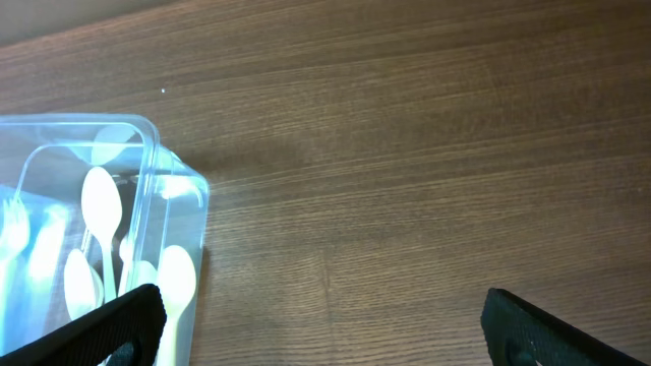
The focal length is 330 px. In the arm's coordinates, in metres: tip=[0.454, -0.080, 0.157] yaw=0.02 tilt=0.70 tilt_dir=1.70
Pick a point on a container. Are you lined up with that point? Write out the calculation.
Container: pixel (55, 145)
Going straight down, the gripper lands at: (343, 283)
Error right in the image ~ -0.209 m
Error up in the image ~ 0.096 m
Image right, in the arm's axes = (cos(yaw), sin(yaw)) = (cos(0.02), sin(0.02)) = (1.000, 0.020)
Image up, in the arm's axes = (-sin(yaw), cos(yaw)) = (-0.020, 1.000)
Move = error right * image right + error up * image up = -0.209 * (1.000, 0.020) + 0.096 * (-0.020, 1.000) = (-0.211, 0.092) m
New position = tip + move = (0.454, -0.080) + (-0.211, 0.092) = (0.243, 0.012) m
Length of the move = sqrt((-0.211)**2 + 0.092**2) = 0.230 m
Lined up (within 0.02 m)? 0.230 >= 0.02, so no
